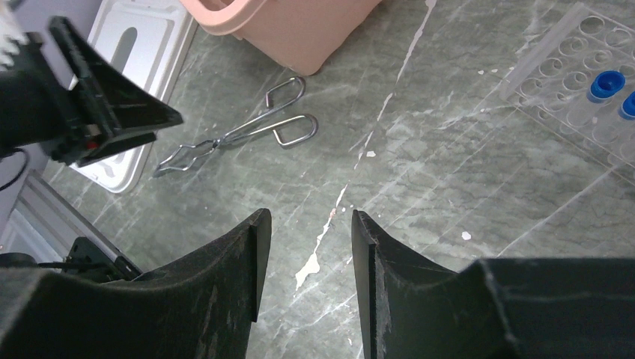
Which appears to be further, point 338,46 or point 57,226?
point 57,226

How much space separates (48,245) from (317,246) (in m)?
0.46

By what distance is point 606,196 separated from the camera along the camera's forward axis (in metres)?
0.24

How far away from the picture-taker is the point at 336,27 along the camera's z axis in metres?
0.31

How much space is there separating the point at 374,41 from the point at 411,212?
0.18m

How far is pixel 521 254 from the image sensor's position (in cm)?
25.4

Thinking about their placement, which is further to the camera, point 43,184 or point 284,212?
point 43,184

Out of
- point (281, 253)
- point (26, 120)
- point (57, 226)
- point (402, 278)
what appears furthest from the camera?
point (57, 226)

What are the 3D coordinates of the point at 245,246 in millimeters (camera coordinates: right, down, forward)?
(-27, 24, 115)

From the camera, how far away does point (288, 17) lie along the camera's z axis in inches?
9.92

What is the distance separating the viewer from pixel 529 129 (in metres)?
0.27

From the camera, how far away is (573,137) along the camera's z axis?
0.825 feet

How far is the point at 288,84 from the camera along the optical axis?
36.8cm

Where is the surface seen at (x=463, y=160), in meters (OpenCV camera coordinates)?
(0.122, -0.015, 0.282)

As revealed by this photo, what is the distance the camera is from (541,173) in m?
0.26

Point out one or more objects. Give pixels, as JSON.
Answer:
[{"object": "clear rack", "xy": [561, 71]}]

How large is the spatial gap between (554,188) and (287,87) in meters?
0.27

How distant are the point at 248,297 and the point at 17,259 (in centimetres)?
35.9
